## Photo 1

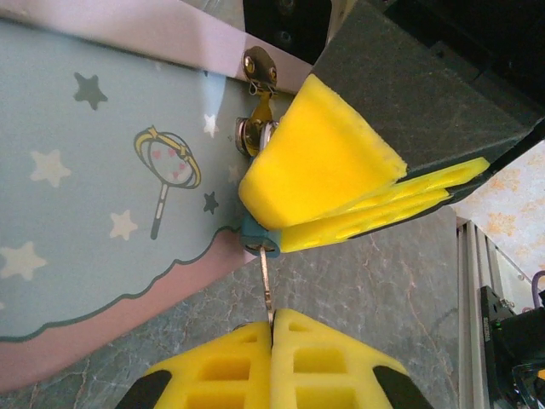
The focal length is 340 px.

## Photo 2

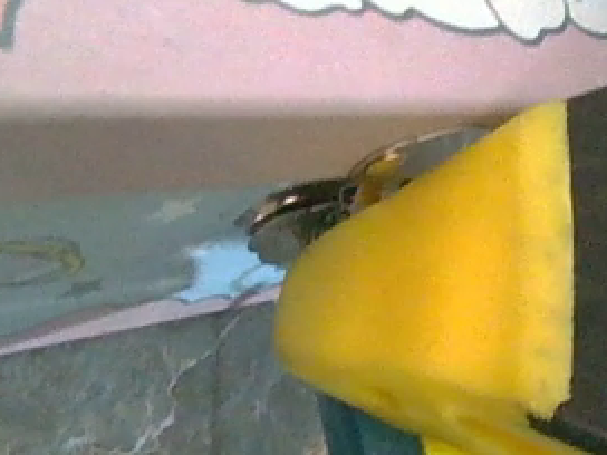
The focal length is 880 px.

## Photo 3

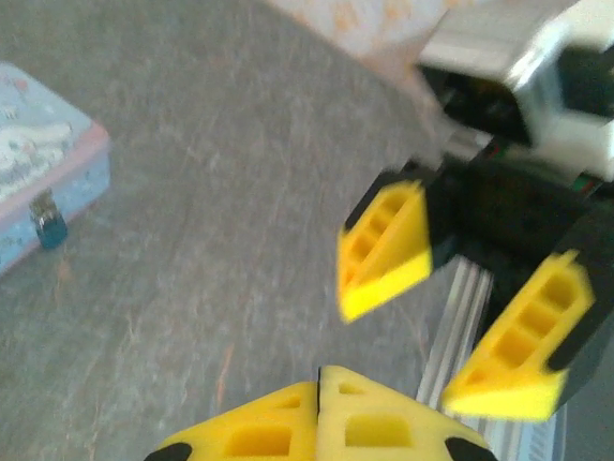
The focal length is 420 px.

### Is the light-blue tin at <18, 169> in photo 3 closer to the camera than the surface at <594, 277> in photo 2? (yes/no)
No.

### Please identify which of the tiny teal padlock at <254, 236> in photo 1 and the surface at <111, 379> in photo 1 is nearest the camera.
The tiny teal padlock at <254, 236> in photo 1.

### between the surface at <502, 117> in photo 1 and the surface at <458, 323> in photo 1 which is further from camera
The surface at <458, 323> in photo 1.

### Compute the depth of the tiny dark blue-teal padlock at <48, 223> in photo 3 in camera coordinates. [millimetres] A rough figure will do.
374 mm.

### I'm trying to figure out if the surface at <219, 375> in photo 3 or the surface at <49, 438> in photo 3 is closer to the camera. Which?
The surface at <49, 438> in photo 3.

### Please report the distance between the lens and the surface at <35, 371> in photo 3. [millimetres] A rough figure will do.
338 mm.

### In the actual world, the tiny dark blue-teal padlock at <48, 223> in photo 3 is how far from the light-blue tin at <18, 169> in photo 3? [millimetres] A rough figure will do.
53 mm.

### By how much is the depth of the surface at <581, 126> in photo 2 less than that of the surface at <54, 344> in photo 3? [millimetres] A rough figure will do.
260 mm.

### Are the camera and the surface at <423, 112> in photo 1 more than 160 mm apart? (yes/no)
No.

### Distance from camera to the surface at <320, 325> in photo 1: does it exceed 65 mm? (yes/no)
Yes.

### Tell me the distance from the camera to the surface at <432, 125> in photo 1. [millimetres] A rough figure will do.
81 mm.

